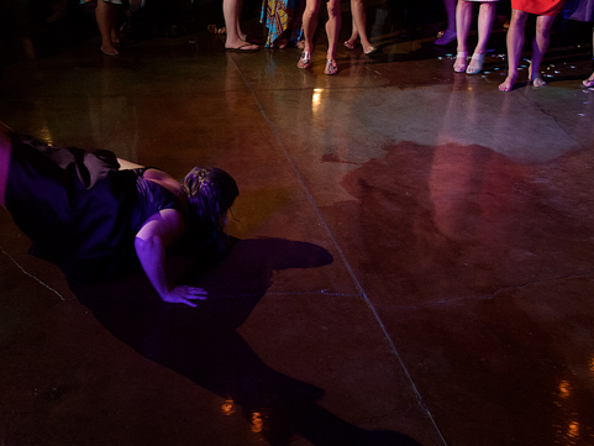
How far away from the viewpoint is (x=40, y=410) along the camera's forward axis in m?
2.14

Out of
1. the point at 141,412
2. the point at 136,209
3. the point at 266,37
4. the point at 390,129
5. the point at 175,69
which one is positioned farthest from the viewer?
the point at 266,37

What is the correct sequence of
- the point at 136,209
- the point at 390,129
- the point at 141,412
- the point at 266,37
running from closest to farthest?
the point at 141,412
the point at 136,209
the point at 390,129
the point at 266,37

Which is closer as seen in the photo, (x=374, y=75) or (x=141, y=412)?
(x=141, y=412)

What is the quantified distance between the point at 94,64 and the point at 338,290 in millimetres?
3764

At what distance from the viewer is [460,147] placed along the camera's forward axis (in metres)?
4.32

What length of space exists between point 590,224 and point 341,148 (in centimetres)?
144

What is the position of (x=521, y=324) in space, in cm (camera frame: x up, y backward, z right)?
(-38, -270, 84)

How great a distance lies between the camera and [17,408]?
2141 mm

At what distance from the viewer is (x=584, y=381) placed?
244cm

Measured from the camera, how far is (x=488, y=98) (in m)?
5.26

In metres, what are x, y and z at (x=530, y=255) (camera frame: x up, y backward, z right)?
(-0.14, -3.18, 1.03)

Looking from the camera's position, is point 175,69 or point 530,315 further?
point 175,69

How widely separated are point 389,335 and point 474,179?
1.59 metres

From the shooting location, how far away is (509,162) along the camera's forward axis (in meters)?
4.14

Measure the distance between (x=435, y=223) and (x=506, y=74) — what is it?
294cm

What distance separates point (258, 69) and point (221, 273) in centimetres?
318

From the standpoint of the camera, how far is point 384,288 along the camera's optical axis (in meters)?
2.87

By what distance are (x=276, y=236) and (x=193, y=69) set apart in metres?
2.91

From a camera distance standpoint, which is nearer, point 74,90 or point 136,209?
point 136,209

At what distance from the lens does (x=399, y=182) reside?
382cm

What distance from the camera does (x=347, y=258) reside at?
3.07 meters

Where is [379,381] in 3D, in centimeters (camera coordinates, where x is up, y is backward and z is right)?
(-53, -238, 27)
